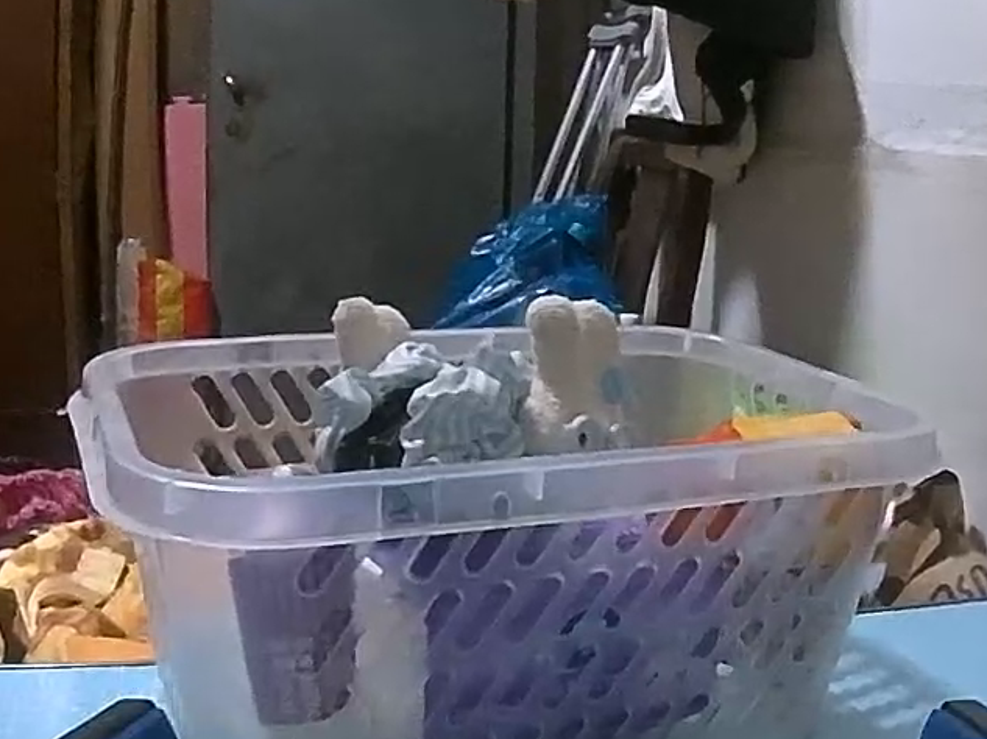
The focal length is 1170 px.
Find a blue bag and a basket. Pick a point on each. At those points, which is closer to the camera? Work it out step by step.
Blue bag: pixel (549, 251), depth ≈ 189.1 cm
Basket: pixel (420, 646), depth ≈ 33.6 cm
Depths: 33.6 < 189.1
Closer to the camera: basket
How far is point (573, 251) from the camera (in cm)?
191.1
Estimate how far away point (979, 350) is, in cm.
120.1
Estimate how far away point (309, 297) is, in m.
2.79
